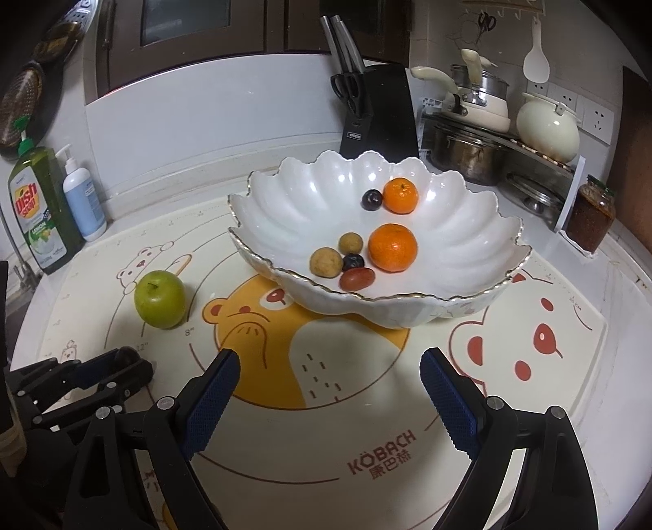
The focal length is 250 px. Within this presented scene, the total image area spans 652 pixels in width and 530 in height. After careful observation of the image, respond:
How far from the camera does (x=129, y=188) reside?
34.3 centimetres

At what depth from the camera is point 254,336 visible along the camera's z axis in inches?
7.30

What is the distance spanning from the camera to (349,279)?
8.00 inches

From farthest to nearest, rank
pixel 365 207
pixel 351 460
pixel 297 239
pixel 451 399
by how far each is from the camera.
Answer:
1. pixel 365 207
2. pixel 297 239
3. pixel 351 460
4. pixel 451 399

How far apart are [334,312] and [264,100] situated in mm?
448

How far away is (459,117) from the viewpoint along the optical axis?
415 mm

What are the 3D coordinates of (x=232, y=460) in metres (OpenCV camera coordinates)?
(-0.059, 0.109, 0.115)

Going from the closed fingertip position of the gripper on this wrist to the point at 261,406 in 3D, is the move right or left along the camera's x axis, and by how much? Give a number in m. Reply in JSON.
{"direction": "left", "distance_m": 0.045}

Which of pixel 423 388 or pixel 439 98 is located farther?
pixel 439 98

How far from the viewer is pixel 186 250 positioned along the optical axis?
10.56 inches

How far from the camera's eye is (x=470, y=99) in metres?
0.375

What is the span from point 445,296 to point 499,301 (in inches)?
2.98

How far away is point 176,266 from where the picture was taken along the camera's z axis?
246mm

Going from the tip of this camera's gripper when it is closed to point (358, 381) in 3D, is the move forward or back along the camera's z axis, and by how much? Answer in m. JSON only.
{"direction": "forward", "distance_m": 0.031}

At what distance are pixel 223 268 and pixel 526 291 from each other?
338 mm

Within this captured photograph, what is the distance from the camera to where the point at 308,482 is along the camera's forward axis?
4.30 inches

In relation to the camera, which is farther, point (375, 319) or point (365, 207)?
point (365, 207)

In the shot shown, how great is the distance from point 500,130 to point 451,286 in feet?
1.529

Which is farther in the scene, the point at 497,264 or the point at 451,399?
the point at 497,264

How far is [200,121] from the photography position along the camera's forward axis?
13.78 inches

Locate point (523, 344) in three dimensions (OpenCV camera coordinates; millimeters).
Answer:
(176, 58, 174)

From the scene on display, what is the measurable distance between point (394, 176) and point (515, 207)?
1.031ft

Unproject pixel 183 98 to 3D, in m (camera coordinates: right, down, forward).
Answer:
(-0.262, -0.324, 0.303)

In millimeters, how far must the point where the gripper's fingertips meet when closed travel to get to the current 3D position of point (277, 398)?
58

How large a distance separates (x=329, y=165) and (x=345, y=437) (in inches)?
12.31

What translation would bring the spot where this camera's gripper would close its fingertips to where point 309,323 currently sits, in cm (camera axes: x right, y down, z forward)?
(-1.7, -0.2, 6.7)

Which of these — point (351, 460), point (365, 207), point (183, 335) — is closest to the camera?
point (351, 460)
